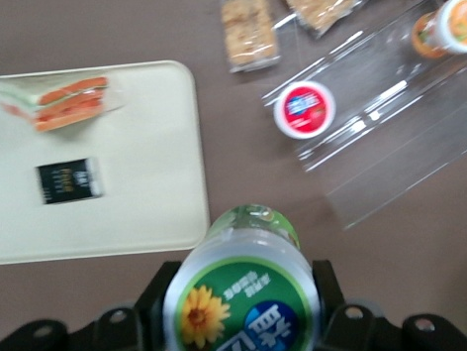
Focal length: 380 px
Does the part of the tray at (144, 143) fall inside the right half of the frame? no
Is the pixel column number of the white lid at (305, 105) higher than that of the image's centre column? yes
